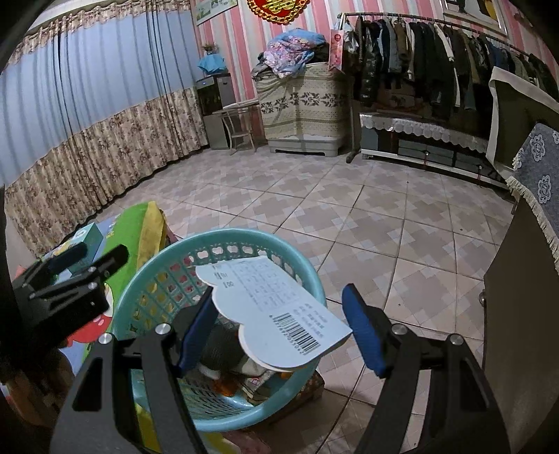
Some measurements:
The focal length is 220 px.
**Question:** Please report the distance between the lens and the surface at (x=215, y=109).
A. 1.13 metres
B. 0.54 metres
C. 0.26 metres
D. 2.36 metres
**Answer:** D. 2.36 metres

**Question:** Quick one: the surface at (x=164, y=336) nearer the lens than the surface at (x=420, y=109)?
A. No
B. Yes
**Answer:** B. Yes

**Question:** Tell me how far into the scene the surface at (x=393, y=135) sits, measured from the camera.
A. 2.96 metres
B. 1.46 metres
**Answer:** B. 1.46 metres

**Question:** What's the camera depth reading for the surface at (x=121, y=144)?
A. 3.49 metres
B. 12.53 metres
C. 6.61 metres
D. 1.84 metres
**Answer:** D. 1.84 metres

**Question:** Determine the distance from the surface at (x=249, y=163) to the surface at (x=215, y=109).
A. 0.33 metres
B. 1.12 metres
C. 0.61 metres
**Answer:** B. 1.12 metres

